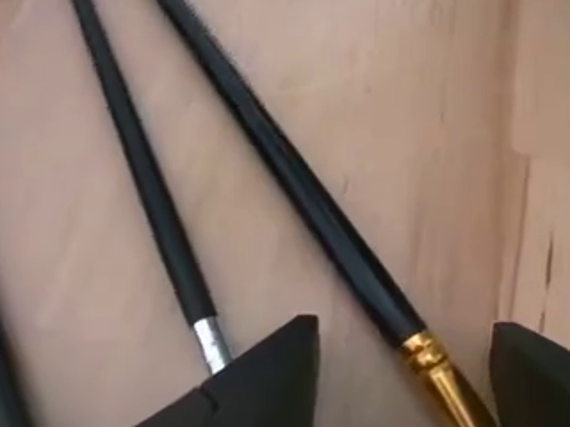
Looking through the wrist camera, the vertical separation between the gripper's forward line and the thin dark-handled brush at pixel 170,232 is 2cm up.
The photo places the gold ferrule at pixel 474,426 at a depth of 10cm.
To center on the thin dark-handled brush at pixel 170,232, the arm must translate left.
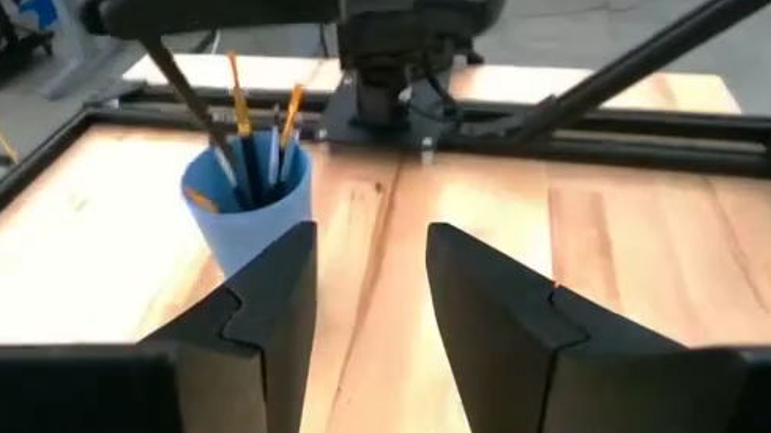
The photo places the blue cup at pixel 242,232 at a depth of 32cm.
To center on the blue cup at pixel 242,232, the arm must translate left.
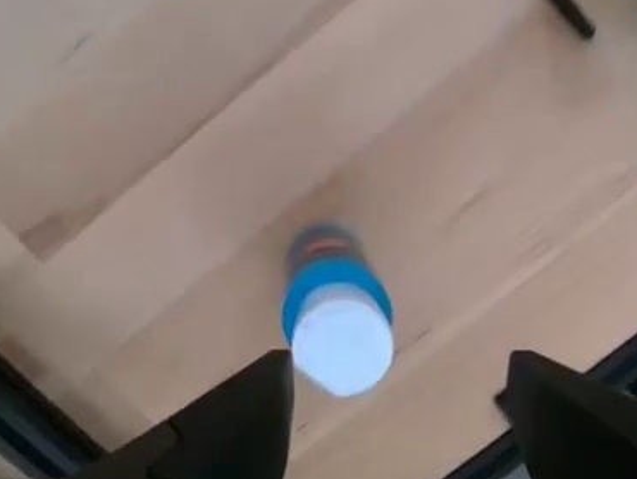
The photo places the white-capped blue bottle at pixel 336,312 at a depth of 14cm.
To center on the white-capped blue bottle at pixel 336,312, the arm must translate left.
